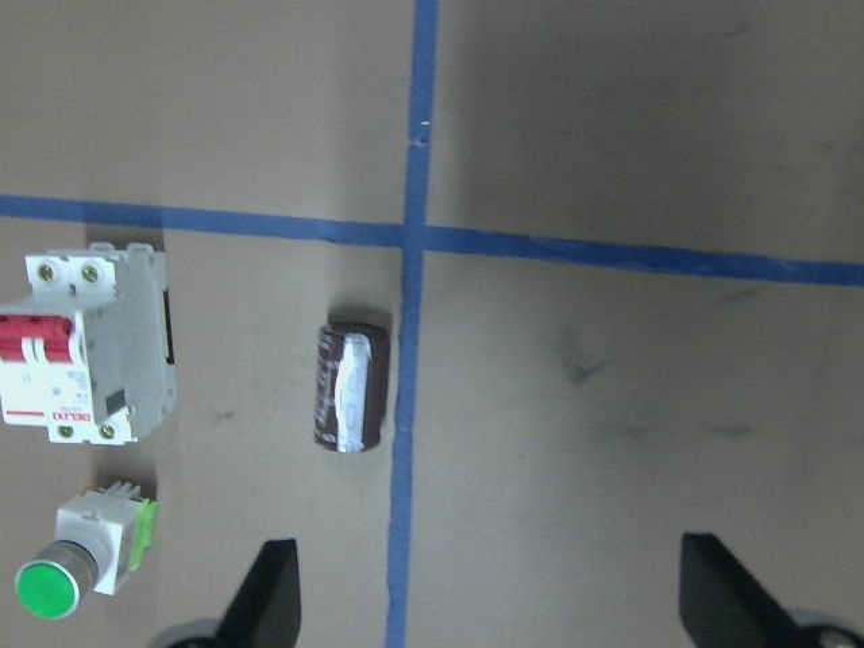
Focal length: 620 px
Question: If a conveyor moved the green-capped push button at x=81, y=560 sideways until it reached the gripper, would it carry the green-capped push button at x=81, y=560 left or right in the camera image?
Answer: right

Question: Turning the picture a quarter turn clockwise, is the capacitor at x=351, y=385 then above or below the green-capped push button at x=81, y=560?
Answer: below

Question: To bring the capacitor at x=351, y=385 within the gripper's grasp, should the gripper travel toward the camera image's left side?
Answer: yes

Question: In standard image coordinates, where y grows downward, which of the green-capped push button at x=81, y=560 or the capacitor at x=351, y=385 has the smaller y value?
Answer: the capacitor

